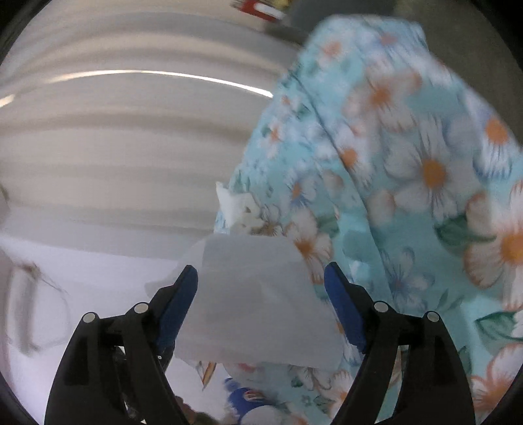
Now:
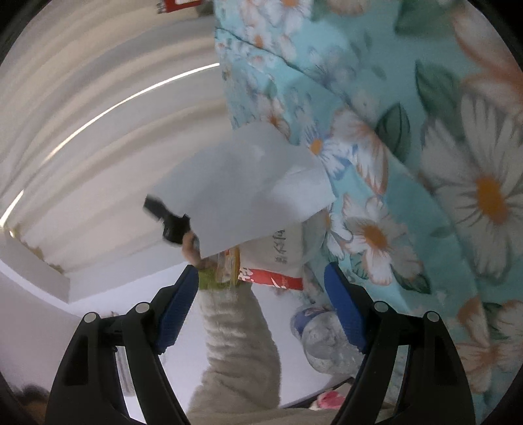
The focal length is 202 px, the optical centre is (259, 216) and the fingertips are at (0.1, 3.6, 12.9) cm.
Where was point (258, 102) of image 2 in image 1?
[298, 213]
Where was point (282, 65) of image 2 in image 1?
[362, 217]
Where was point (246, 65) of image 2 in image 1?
[313, 166]
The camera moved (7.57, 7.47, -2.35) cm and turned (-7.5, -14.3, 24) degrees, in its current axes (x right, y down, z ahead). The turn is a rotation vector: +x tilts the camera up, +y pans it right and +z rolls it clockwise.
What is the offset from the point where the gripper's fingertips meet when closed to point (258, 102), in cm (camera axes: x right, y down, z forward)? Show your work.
In image 1: (298, 213)
Lens distortion: noticeable, but triangulation still works here
With the camera's turn undone = (298, 213) rotated by (7.5, 14.3, -24) degrees = (343, 157)
Shift in x = 343 - 258 = 85 px
Pixels from centre = 343 - 259 = 84 px
Depth = (focal length · move right - pixels from centre · move ahead) / shift = (202 · 7.57 - 84 · (-2.35)) / 85 = (1529.14 - (-197.4)) / 85 = 1726.54 / 85 = 20.3 cm
Right of the camera ≈ -0.2 cm
Down from the camera ≈ -12.8 cm
From the fingertips = (right, down, depth) - fingertips = (-0.2, -12.8, 20.3) - (0.1, 3.6, 12.9) = (-0.3, -16.4, 7.4) cm
Is that point where the fingertips would close? no
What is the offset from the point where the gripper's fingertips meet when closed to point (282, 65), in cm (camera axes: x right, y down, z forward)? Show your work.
In image 1: (362, 217)
Lens distortion: noticeable, but triangulation still works here
With the camera's turn undone = (362, 217) rotated by (7.5, 14.3, -24) degrees = (422, 126)
Shift in x = 422 - 282 = 140 px
Pixels from centre = 422 - 259 = 163 px
Depth = (focal length · move right - pixels from centre · move ahead) / shift = (202 · 7.57 - 163 · (-2.35)) / 140 = (1529.14 - (-383.05)) / 140 = 1912.19 / 140 = 13.7 cm
Right of the camera ≈ 1.9 cm
Down from the camera ≈ -13.0 cm
From the fingertips = (right, down, depth) - fingertips = (1.9, -13.0, 13.7) - (0.1, 3.6, 12.9) = (1.8, -16.6, 0.8) cm
Is that point where the fingertips would close? no
